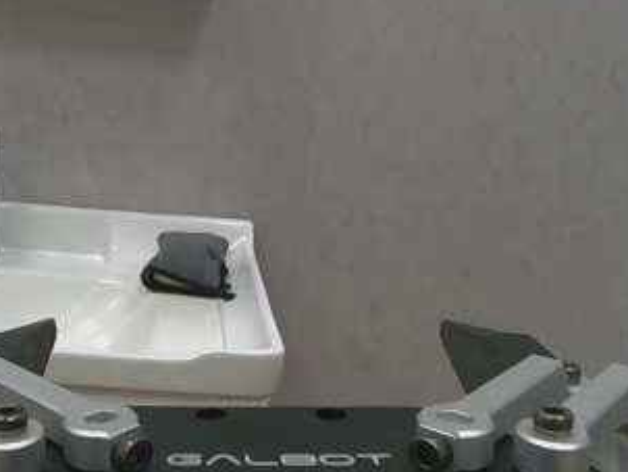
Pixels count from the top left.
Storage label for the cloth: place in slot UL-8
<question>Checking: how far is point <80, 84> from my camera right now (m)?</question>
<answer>1.18 meters</answer>
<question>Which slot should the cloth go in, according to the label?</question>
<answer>Slot UL-8</answer>
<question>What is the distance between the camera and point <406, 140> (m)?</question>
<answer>1.29 meters</answer>
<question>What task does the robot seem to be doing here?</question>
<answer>Possibly reaching for a cloth in a sink</answer>
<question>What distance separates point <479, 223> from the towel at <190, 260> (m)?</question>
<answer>0.48 meters</answer>
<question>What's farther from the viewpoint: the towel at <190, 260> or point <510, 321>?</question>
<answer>point <510, 321></answer>
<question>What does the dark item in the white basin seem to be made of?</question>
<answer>Soft fabric</answer>
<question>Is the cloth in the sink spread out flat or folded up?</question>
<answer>Folded up</answer>
